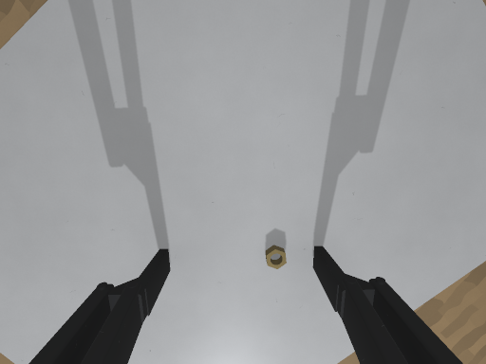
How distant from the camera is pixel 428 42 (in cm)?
14.7

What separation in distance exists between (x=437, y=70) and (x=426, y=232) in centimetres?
10.5

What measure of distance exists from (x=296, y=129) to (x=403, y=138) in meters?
0.068

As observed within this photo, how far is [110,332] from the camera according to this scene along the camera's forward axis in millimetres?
96

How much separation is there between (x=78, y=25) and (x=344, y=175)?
0.591ft

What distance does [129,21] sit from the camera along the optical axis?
5.49 inches

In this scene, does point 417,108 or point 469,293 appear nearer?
point 417,108

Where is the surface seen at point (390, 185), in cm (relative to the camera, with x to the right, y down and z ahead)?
(9.7, 0.2, 16.4)

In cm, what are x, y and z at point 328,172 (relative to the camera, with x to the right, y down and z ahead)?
(5.5, -0.6, 16.1)

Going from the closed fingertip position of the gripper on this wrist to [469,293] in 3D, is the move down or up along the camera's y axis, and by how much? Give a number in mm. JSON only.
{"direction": "down", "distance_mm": 31}

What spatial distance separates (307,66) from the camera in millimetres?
147

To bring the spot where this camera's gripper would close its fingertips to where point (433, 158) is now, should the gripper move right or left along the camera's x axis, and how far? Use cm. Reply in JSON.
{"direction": "right", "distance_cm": 12.4}

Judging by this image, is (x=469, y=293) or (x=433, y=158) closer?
(x=433, y=158)

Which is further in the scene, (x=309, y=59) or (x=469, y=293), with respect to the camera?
(x=469, y=293)

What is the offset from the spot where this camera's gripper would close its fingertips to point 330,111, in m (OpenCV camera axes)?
(0.055, -0.095, -0.014)

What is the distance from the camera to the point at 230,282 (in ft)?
0.572

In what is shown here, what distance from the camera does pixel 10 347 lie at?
179mm

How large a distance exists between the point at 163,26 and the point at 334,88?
0.105 metres

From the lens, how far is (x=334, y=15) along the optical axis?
142 millimetres

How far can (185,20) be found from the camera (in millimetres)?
140

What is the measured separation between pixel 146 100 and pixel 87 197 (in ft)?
0.239

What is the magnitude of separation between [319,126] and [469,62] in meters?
0.097

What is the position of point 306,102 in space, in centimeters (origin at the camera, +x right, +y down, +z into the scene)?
(3.8, -4.8, 15.2)

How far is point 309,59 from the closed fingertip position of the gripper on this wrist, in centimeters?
13.2

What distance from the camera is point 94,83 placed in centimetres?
14.5
